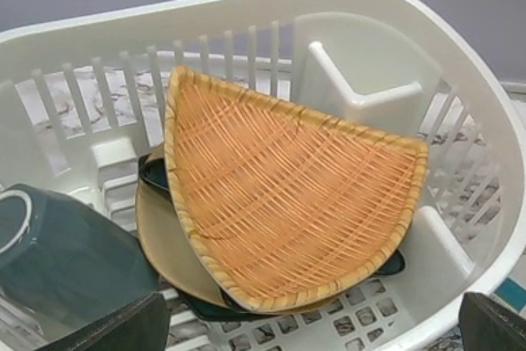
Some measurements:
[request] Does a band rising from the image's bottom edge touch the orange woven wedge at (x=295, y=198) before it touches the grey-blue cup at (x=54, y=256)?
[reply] no
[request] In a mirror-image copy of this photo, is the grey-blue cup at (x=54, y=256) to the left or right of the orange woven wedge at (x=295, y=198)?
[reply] right
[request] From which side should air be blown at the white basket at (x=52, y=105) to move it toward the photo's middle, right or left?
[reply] left
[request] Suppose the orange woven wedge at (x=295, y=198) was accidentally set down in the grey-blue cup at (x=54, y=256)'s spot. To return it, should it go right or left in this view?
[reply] right
